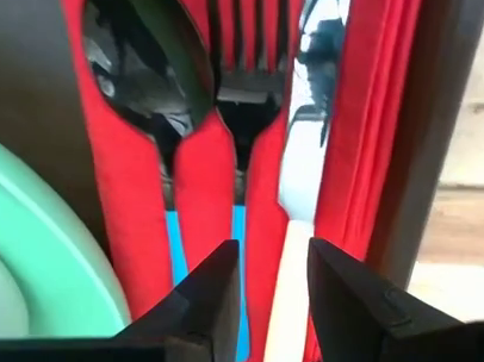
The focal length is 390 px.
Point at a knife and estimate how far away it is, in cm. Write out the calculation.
Position in the image: (305, 141)
Edge pixels: (280, 180), (319, 186)
Apparent size = √((319 - 280)² + (186 - 180)²) = 39 px
Physical size ≈ 1.5 cm
Depth = focal length × physical size / apparent size = 390 × 1.5 / 39 = 15.0 cm
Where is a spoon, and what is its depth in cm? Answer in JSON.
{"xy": [138, 56], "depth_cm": 13.1}
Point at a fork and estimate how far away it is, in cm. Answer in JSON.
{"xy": [252, 44], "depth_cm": 12.7}
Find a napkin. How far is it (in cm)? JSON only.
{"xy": [193, 212], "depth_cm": 16.5}
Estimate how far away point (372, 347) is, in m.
0.06
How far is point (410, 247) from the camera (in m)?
0.15
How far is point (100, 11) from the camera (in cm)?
12.6
